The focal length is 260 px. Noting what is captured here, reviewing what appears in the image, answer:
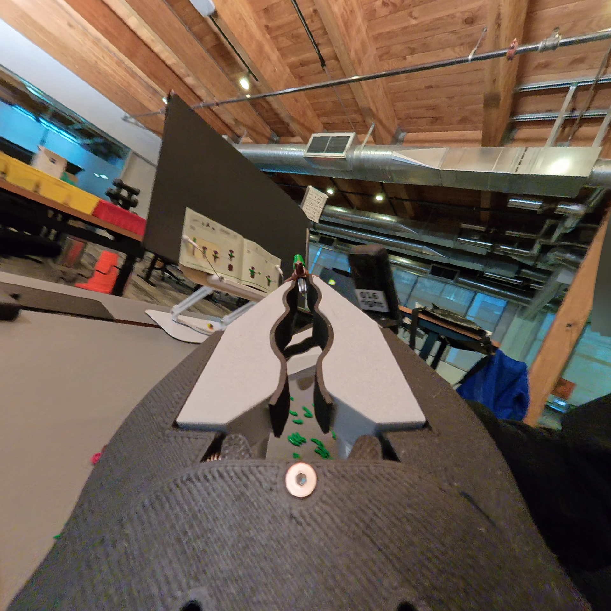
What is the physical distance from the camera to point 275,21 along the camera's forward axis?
9.186 feet

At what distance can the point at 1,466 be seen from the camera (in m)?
0.16

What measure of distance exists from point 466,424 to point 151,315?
603 mm

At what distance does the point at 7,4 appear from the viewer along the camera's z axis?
4.16 m

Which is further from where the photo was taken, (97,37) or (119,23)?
(97,37)

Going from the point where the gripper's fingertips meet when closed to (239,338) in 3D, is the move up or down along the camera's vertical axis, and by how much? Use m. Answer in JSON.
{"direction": "down", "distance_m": 0.026}

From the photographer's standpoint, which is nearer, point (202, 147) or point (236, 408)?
point (236, 408)

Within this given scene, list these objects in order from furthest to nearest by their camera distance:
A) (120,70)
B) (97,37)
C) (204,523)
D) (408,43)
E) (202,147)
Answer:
1. (120,70)
2. (97,37)
3. (408,43)
4. (202,147)
5. (204,523)

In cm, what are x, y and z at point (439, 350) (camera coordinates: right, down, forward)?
(142.1, 47.8, 272.2)

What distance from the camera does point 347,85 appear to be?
316.4 cm

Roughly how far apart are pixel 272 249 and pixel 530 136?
364.0cm

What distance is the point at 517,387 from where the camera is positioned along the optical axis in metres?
2.00

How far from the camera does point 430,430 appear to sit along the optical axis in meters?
0.06

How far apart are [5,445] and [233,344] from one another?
0.21 meters

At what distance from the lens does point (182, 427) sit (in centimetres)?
6.4

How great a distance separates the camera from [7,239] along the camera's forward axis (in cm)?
143.5

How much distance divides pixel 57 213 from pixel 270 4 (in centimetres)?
304.4

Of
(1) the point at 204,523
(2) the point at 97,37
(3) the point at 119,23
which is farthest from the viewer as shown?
(2) the point at 97,37

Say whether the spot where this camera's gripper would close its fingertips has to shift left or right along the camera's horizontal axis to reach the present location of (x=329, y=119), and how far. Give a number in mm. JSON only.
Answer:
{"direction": "right", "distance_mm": 360}

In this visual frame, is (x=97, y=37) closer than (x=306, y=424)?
No

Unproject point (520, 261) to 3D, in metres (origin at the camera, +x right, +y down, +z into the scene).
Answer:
(3.503, -0.722, 4.171)

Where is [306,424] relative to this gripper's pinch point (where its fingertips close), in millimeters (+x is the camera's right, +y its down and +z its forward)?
(2, 194, 235)

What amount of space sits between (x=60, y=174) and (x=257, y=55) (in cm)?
274.5

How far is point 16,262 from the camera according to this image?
247.8 centimetres

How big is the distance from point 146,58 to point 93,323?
19.263 ft

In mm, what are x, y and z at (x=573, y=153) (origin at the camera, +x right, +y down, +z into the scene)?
(2196, -1245, 2100)

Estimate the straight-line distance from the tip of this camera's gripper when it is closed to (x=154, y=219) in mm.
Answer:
353
